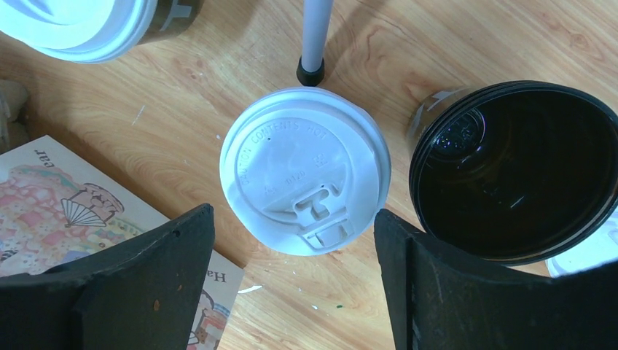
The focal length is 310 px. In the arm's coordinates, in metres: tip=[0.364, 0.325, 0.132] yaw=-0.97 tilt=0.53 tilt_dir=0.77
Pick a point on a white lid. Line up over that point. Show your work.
White lid: pixel (307, 179)
Where the gripper would land: (296, 200)
Offset right in the picture: about 0.005 m
Offset up in the picture: about 0.012 m
Picture right, in the arm's axes = (cos(yaw), sin(yaw)) = (cos(-0.97), sin(-0.97)) = (0.565, -0.825)
Picture up, in the arm's axes = (-sin(yaw), cos(yaw)) = (0.825, 0.565)
Move = offset right * picture right + offset up * picture up = 0.005 * (0.565, -0.825) + 0.012 * (0.825, 0.565) = (0.013, 0.003) m
Goal = tip + move = (0.364, 0.325) + (0.013, 0.003) = (0.377, 0.328) m
Length of the move = sqrt(0.013^2 + 0.003^2) = 0.013 m
Already lined up (within 0.02 m)? 0.013 < 0.02, so yes
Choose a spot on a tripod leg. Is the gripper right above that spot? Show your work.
Tripod leg: pixel (315, 36)
Where the gripper would land: (296, 200)
Offset right in the picture: about 0.006 m
Offset up in the picture: about 0.080 m
Picture right, in the arm's axes = (cos(yaw), sin(yaw)) = (cos(-0.97), sin(-0.97)) = (0.565, -0.825)
Picture up, in the arm's axes = (-sin(yaw), cos(yaw)) = (0.825, 0.565)
Move = offset right * picture right + offset up * picture up = 0.006 * (0.565, -0.825) + 0.080 * (0.825, 0.565) = (0.069, 0.040) m
Goal = tip + move = (0.364, 0.325) + (0.069, 0.040) = (0.433, 0.365) m
Length of the move = sqrt(0.069^2 + 0.040^2) = 0.080 m
Lined up (within 0.02 m)? 0.080 >= 0.02, so no
